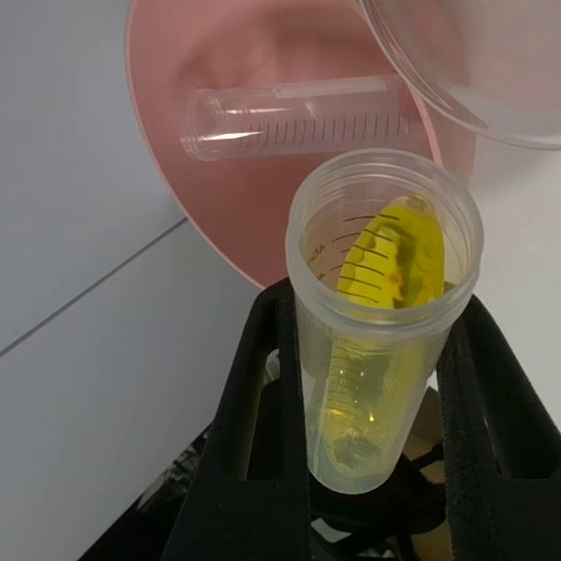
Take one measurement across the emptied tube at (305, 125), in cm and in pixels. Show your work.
Real size ~ 3.0 cm
Endpoints: (304, 82), (306, 154)
Apparent size = sqrt((306 - 304)**2 + (154 - 82)**2) = 72 px
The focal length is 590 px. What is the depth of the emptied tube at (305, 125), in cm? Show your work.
Distance = focal length * real size / apparent size = 590 * 3.0 / 72 = 24.6 cm
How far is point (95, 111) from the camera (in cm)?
32.1
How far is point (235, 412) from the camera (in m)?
0.092
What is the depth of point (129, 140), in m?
0.356
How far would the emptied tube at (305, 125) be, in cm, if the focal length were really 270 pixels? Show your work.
Distance = focal length * real size / apparent size = 270 * 3.0 / 72 = 11.2 cm
